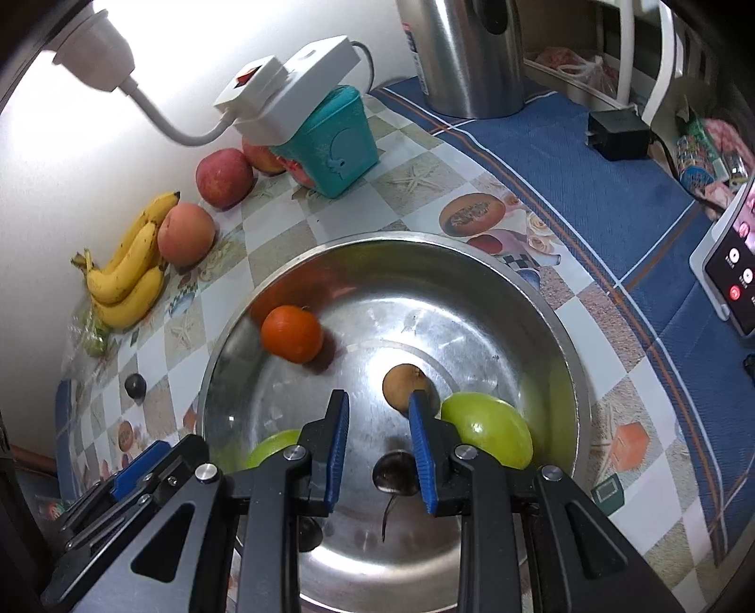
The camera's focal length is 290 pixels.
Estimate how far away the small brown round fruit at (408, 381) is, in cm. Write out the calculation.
Real span ≈ 2.5 cm
Edge pixels: (386, 401), (421, 371)
Span in the image = sqrt((421 - 386)^2 + (401 - 371)^2) = 46 px
Depth = focal length * real span / span in the image = 290 * 2.5 / 46 = 15.8 cm
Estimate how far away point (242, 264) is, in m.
0.25
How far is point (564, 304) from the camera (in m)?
0.15
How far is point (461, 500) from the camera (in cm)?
6.4
